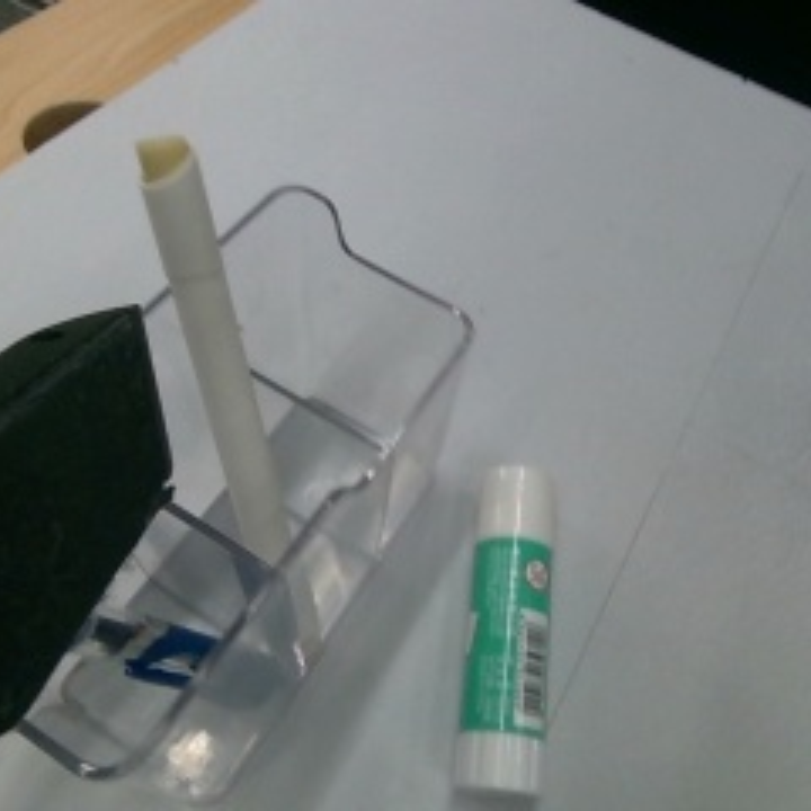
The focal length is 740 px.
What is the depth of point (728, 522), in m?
0.27
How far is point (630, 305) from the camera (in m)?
0.32
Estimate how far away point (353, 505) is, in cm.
16.5
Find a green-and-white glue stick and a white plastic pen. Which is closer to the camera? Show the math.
Green-and-white glue stick: pixel (511, 636), depth ≈ 21.3 cm
White plastic pen: pixel (214, 363), depth ≈ 17.0 cm
Comparison: 17.0 < 21.3
Closer: white plastic pen
